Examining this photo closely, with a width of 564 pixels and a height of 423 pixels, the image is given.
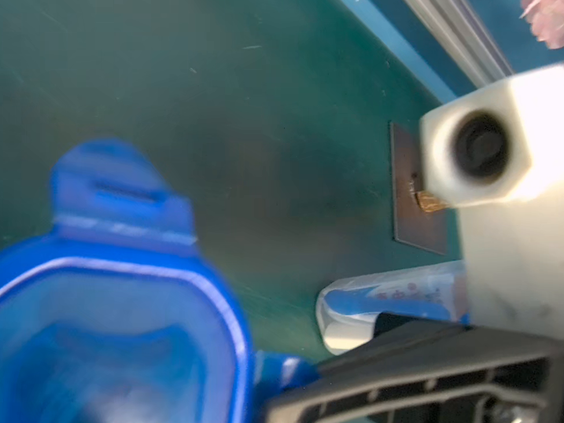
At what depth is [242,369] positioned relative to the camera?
0.340 ft

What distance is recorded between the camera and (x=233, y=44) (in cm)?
34.7

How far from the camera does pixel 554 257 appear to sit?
12.5 centimetres

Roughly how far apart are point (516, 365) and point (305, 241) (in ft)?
0.853

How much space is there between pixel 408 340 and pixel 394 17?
1.556 ft

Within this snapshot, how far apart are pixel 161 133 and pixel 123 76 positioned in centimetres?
4.2

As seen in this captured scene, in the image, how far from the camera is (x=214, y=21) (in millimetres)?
334

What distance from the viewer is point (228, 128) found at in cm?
32.5

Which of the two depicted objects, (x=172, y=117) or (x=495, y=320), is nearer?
(x=495, y=320)

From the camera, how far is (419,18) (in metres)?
0.540

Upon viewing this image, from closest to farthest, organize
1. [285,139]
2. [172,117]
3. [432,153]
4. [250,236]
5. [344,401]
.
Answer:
[344,401] → [432,153] → [172,117] → [250,236] → [285,139]

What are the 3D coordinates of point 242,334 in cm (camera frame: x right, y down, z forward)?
(-1.1, 3.2, 10.4)

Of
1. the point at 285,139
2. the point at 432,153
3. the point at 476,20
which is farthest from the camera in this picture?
the point at 476,20

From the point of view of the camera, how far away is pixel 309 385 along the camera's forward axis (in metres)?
0.112

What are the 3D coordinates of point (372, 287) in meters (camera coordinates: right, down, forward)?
(0.073, 0.063, 0.357)

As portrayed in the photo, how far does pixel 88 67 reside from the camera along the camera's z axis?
0.787 feet

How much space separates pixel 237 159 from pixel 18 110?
0.552ft

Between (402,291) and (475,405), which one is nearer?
(475,405)

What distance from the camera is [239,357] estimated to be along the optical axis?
10.3 cm

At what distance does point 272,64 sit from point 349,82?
4.80 inches

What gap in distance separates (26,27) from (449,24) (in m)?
0.430

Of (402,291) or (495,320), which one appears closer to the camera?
(495,320)

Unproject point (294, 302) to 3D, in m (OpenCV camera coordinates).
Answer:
(0.009, 0.077, 0.352)
